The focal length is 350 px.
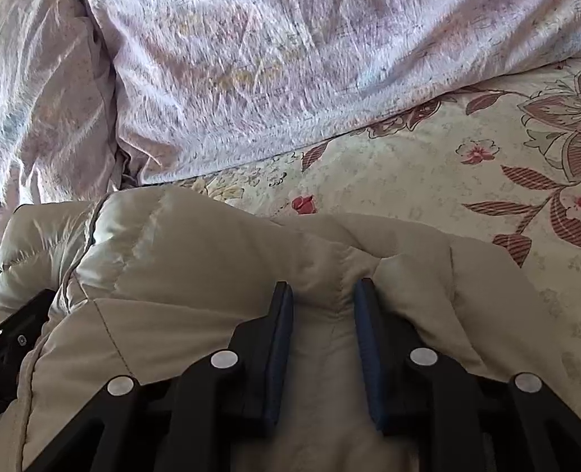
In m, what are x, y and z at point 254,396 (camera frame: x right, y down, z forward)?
(-0.009, 0.037, 0.073)

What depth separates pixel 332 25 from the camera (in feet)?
0.732

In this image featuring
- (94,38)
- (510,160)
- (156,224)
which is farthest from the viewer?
(94,38)

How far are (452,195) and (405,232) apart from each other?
0.070 m

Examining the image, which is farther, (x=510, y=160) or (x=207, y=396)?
(x=510, y=160)

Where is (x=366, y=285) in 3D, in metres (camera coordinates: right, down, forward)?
(0.025, 0.017, 0.114)

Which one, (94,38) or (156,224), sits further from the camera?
(94,38)

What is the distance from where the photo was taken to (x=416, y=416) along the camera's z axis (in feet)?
0.216

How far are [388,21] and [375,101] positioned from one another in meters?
0.065

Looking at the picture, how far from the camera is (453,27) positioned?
198 mm

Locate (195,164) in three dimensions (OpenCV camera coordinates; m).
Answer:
(-0.089, -0.064, 0.306)

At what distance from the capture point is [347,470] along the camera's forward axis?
0.082m

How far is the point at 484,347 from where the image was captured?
0.311 feet

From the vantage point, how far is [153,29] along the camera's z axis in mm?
250

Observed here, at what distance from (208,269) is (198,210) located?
2.7cm

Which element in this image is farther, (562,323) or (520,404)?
(562,323)

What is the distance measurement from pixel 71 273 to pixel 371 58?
9.50 inches

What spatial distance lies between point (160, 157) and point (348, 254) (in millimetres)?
251

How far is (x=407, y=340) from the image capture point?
87 millimetres

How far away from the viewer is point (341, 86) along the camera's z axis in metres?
0.245

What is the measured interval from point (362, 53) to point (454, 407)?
0.246 m

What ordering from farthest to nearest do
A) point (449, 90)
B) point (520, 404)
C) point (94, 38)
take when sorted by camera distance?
point (94, 38) > point (449, 90) > point (520, 404)

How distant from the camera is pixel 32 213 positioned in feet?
0.545
